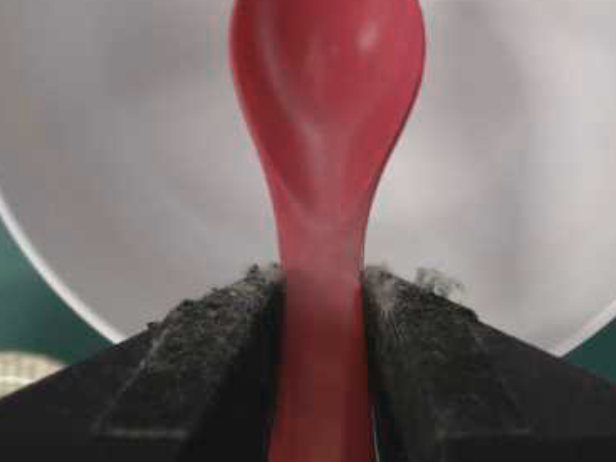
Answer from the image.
Comparing point 292,278 and point 143,34, the more distant object is point 143,34.
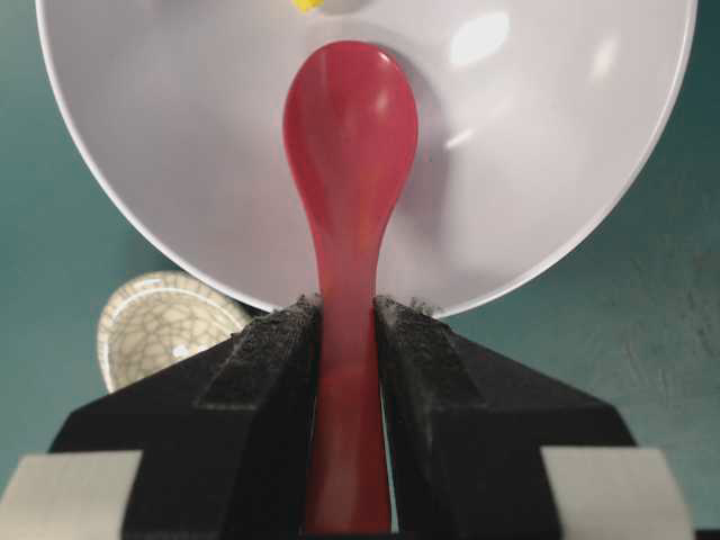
Comparing point 440,242 and point 128,275, the more distant object is point 128,275.
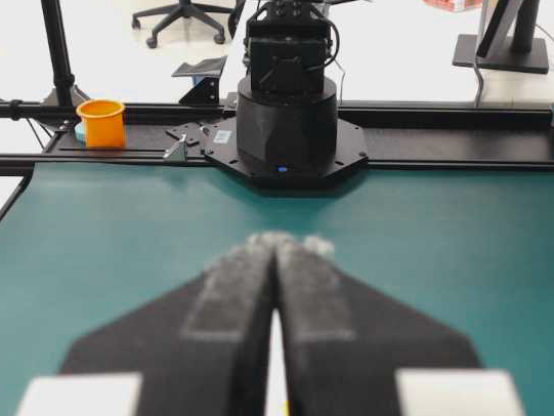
Comparing point 444,120 and point 358,172, the more distant object is point 444,120.
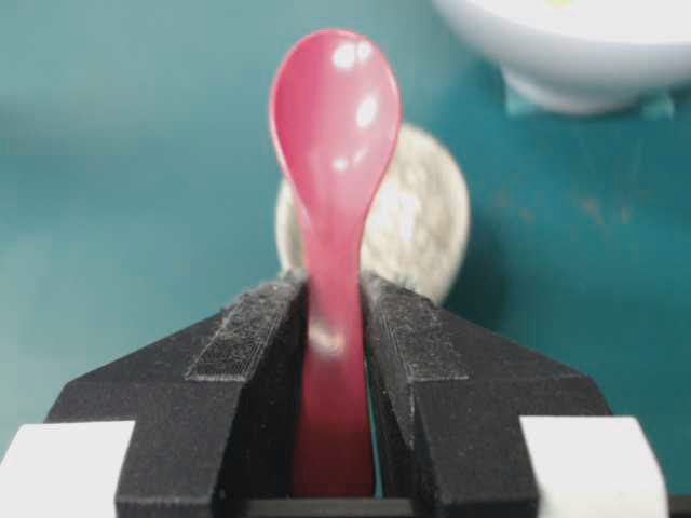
Comparing point 231,186 and point 450,399, the more distant object is point 231,186.
